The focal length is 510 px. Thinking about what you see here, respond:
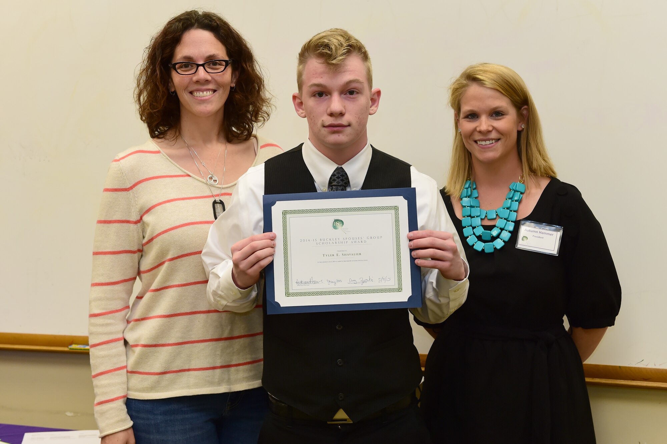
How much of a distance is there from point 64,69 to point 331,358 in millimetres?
2122

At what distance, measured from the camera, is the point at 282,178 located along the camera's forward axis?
138 cm

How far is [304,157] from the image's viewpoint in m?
1.41

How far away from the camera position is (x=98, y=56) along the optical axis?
2.48m

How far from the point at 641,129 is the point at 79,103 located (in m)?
2.53

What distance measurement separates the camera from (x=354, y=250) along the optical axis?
4.22ft

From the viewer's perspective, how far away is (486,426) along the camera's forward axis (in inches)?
65.8

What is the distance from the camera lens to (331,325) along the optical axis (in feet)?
4.30

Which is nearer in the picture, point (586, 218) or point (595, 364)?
point (586, 218)

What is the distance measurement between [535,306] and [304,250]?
864mm

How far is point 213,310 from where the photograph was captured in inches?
59.8

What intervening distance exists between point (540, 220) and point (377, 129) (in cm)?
83

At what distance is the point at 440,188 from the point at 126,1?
5.68ft

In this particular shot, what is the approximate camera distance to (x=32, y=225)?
2.61m

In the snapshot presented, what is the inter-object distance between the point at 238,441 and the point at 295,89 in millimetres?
1514

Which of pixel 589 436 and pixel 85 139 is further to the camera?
pixel 85 139

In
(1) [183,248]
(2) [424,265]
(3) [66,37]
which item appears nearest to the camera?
(2) [424,265]

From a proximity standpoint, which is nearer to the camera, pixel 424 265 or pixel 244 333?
pixel 424 265

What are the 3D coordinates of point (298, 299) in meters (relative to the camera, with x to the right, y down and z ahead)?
(-0.09, 0.19, 1.26)

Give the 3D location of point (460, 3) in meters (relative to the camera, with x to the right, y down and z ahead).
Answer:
(0.52, -0.90, 2.09)

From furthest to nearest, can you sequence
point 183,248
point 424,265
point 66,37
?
1. point 66,37
2. point 183,248
3. point 424,265

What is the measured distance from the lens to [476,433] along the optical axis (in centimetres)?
168

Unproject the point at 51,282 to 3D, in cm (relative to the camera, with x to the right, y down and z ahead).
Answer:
(-145, 31, 261)
